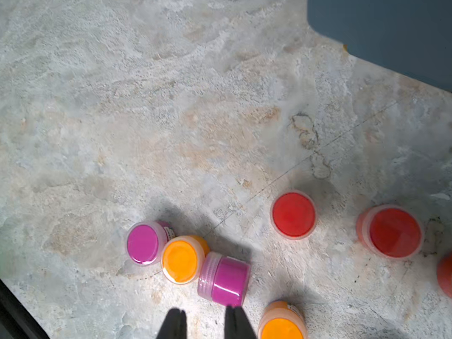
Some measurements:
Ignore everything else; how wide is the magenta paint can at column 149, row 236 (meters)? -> 0.031 metres.
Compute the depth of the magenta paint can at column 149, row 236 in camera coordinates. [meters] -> 0.231 metres.
